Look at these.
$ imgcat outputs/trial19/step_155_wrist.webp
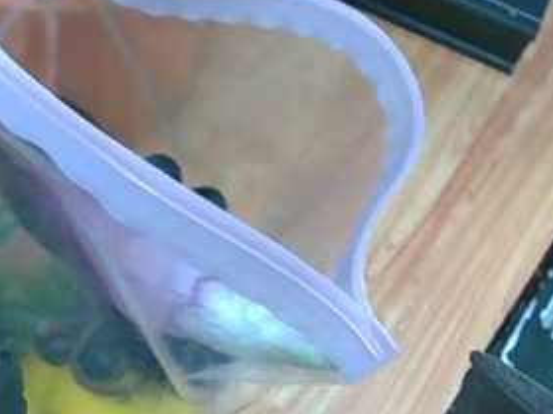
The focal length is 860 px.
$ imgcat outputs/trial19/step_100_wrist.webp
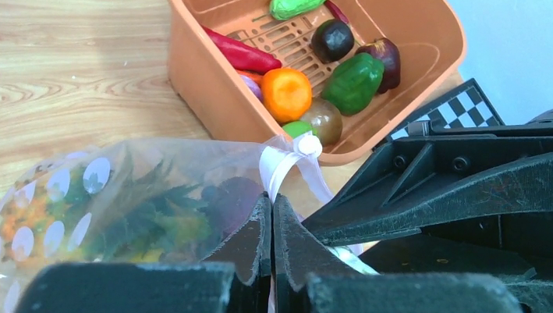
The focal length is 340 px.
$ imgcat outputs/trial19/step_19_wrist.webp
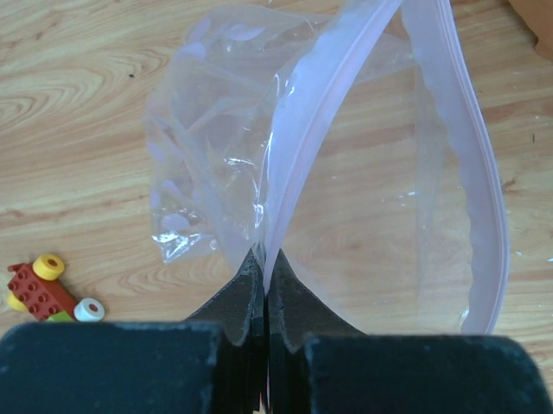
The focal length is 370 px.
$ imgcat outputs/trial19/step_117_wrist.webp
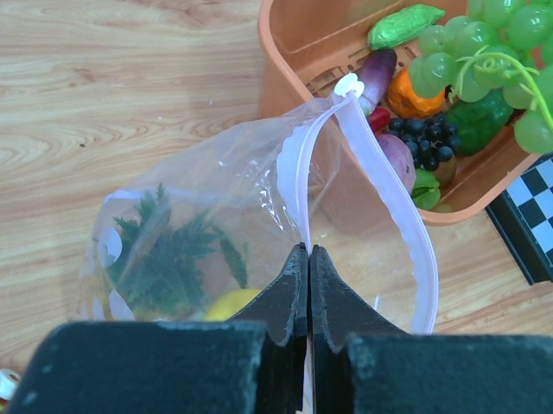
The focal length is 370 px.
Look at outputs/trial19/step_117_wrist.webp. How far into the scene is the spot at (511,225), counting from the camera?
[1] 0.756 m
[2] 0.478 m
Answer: 2
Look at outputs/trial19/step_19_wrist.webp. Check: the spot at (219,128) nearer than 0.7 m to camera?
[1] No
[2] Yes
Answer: 2
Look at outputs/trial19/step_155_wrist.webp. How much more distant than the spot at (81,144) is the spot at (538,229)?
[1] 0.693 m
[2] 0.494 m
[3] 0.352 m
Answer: 3
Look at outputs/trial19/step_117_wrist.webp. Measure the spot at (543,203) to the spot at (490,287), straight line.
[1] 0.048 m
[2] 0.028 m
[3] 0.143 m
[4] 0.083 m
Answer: 3
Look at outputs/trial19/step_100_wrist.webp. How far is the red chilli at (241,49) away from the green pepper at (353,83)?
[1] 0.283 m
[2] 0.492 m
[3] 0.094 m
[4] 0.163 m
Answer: 4
